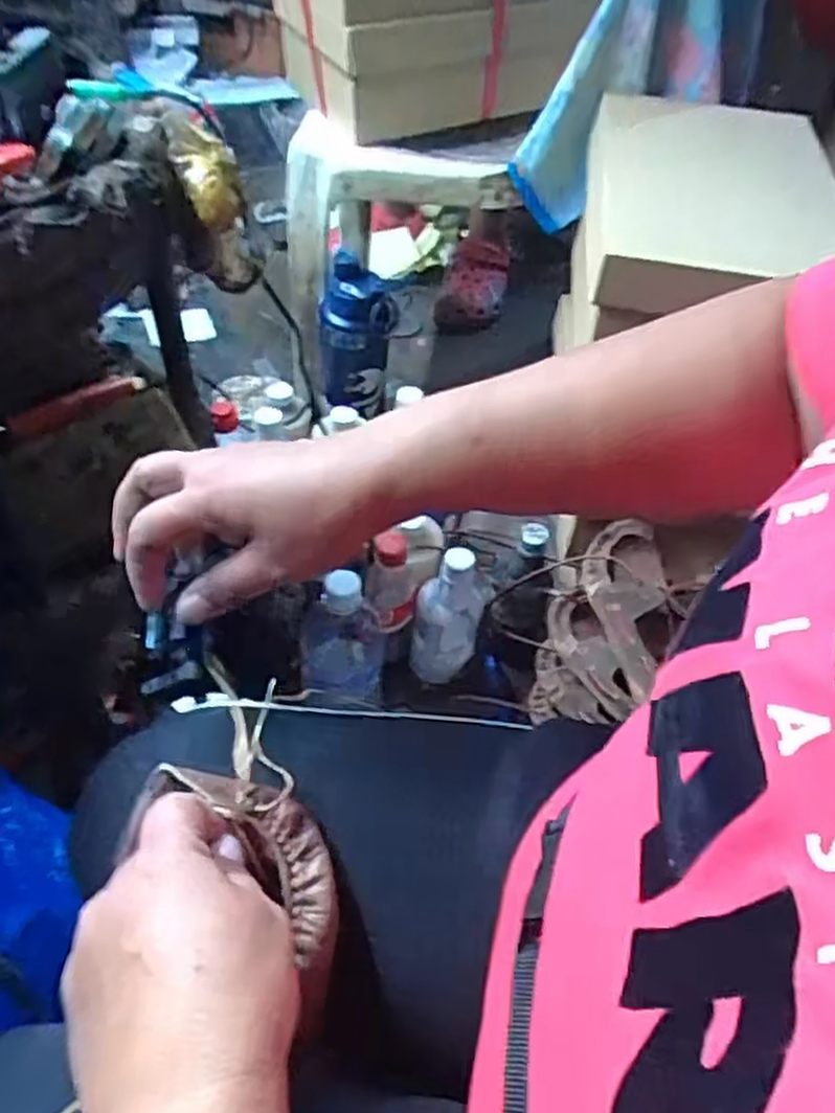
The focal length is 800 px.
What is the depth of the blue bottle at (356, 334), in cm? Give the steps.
Edge pixels: (350, 254), (333, 407)
Real span ≈ 19.1 cm
Apparent span = √((350 − 333)² + (407 − 254)²) = 154 px
Distance = focal length × real span / apparent span = 800 × 19.1 / 154 = 99.2 cm
